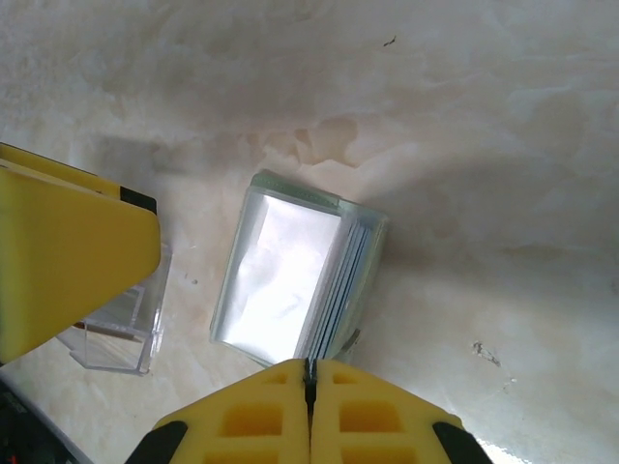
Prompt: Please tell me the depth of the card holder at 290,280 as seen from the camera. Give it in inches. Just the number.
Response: 8.1

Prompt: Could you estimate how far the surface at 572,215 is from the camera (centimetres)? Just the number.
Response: 14.6

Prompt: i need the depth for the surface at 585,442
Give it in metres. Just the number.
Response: 0.141

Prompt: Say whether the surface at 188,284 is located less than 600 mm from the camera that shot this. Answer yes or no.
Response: yes

